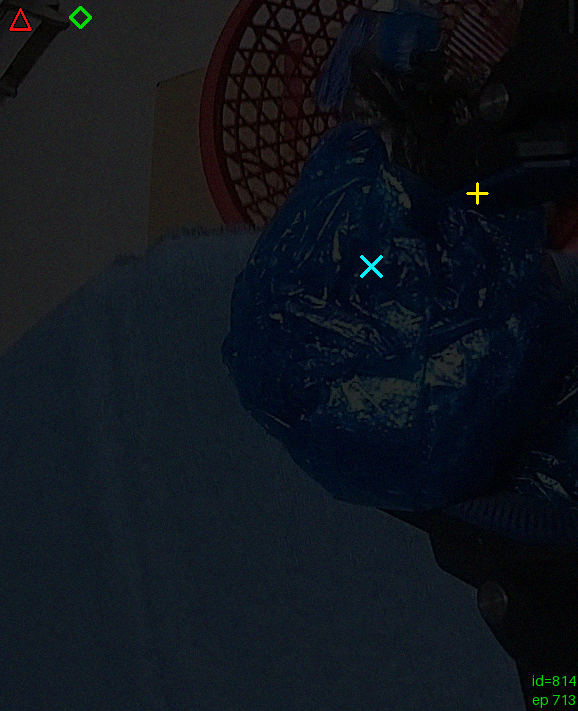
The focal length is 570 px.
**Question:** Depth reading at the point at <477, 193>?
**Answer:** 3.3 inches

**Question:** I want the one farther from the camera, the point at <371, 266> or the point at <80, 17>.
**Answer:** The point at <80, 17>

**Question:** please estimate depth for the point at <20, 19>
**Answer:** 48.9 inches

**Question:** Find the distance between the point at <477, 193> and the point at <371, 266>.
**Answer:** 0.8 inches

